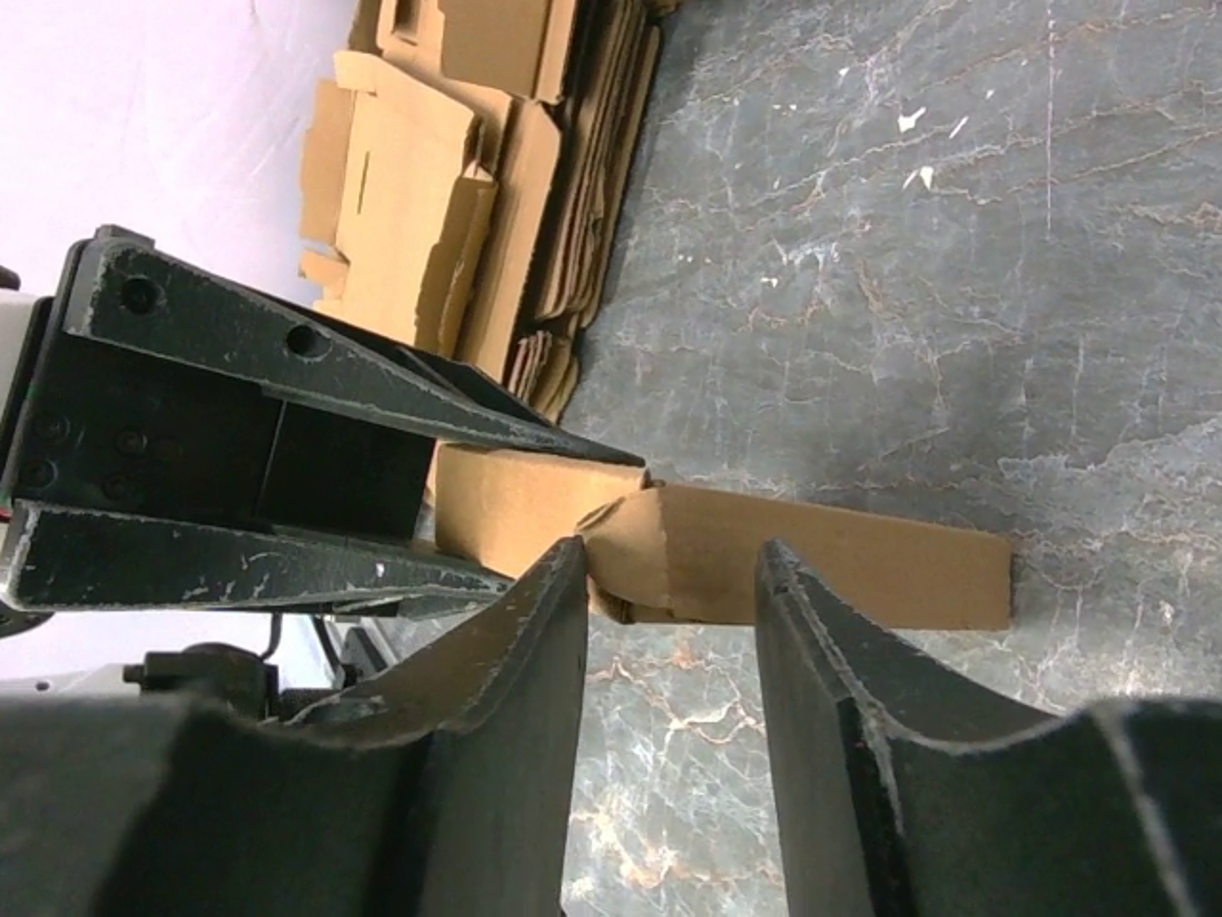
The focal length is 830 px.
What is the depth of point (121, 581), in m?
0.17
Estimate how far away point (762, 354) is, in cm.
32.4
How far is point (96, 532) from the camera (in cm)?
16.7
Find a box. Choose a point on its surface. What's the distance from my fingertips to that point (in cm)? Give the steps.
Where the fingertips would meet: pixel (670, 554), depth ~ 15.0 cm
Box: pixel (674, 535), depth ~ 14.9 cm
Forward = object depth - fingertip depth = 14.9 - 15.0 = -0.1 cm
Right of the fingertips ~ 0.1 cm
Down from the fingertips ~ -0.3 cm
Distance = sqrt(forward**2 + right**2 + down**2) = sqrt((-0.1)**2 + 0.1**2 + (-0.3)**2) = 0.3 cm
